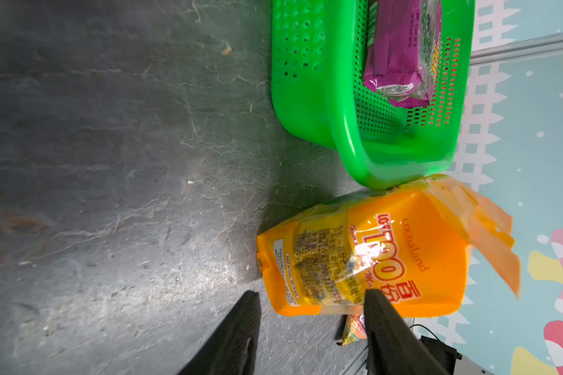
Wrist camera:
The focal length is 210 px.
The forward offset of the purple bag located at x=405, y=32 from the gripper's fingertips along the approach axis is 23 centimetres.
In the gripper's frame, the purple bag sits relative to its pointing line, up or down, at 12 centimetres up.
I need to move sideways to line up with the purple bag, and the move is 11 centimetres right.
